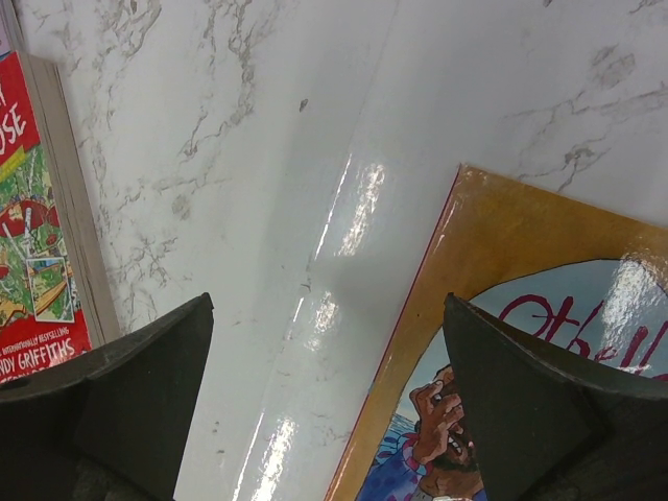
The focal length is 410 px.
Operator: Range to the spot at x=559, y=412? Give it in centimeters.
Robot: 7.4
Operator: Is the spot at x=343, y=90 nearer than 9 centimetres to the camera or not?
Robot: nope
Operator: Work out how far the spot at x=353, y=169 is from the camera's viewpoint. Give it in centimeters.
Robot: 17.5
